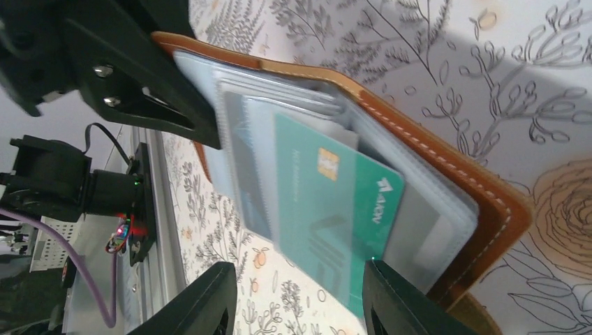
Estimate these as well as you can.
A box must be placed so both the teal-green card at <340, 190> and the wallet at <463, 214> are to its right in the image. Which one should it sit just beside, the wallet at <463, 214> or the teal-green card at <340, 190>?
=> the teal-green card
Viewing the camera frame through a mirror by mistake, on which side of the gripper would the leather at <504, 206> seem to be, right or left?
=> left
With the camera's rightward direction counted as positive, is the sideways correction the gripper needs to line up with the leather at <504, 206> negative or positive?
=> positive
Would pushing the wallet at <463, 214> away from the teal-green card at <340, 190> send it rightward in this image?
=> yes
